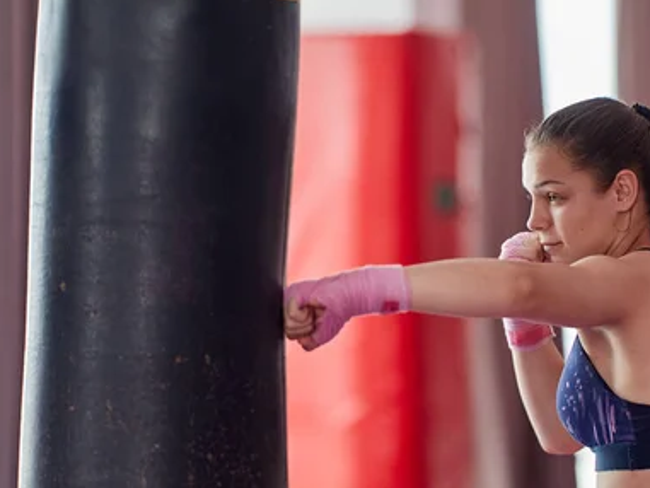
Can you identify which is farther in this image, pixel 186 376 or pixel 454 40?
pixel 454 40

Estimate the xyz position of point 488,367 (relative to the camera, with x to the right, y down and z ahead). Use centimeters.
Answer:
(51, 39, 787)

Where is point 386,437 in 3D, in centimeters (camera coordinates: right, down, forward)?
(17, 55, 713)

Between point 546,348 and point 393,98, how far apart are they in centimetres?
332

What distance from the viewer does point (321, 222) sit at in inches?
280

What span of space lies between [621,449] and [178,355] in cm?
69

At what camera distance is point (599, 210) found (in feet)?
11.1

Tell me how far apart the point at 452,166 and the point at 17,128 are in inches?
82.4

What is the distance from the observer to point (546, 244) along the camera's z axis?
3.42 metres

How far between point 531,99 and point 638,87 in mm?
1475

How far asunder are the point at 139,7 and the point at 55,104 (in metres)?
0.17

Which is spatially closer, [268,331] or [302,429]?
[268,331]

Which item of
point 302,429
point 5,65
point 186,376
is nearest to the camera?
point 186,376

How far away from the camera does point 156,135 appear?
9.90ft

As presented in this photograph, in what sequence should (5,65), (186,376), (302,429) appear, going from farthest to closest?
(302,429) > (5,65) > (186,376)

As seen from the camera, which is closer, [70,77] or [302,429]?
[70,77]

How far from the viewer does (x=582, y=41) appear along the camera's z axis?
9.86m

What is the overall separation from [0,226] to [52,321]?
256cm

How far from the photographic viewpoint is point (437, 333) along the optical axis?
24.0ft

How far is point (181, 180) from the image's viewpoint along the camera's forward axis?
3014 millimetres

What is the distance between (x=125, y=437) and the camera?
9.84 ft

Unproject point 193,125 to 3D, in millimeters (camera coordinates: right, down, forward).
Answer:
(-158, -143, 3031)

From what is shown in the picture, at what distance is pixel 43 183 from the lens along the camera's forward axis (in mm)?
3106
